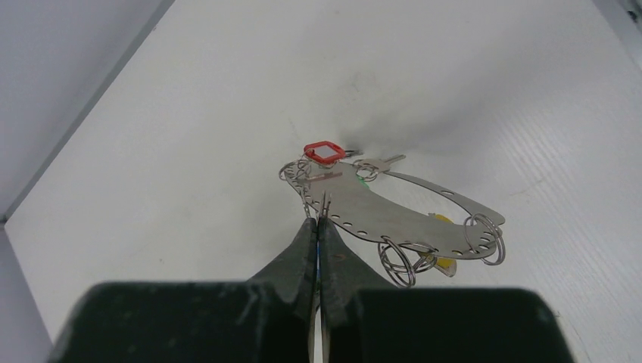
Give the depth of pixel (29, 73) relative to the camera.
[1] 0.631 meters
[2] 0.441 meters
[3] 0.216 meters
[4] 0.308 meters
2
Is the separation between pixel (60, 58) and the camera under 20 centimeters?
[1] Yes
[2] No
2
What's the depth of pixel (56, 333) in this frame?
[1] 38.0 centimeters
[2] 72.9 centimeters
2
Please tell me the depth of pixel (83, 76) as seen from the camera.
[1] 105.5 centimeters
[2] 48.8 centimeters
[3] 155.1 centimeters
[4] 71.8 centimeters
2
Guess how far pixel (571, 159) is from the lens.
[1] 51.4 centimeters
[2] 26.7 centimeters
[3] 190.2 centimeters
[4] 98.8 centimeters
2
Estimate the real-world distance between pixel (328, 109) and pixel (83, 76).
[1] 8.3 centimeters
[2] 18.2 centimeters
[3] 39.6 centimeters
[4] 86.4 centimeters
3
